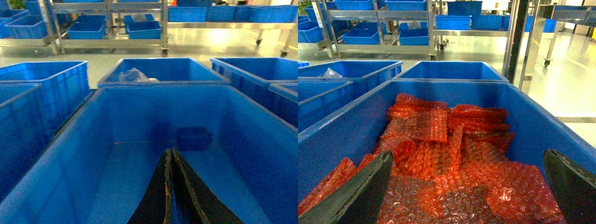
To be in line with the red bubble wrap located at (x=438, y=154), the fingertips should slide 3.5cm to the left.
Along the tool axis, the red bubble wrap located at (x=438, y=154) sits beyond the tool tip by 18.5cm.
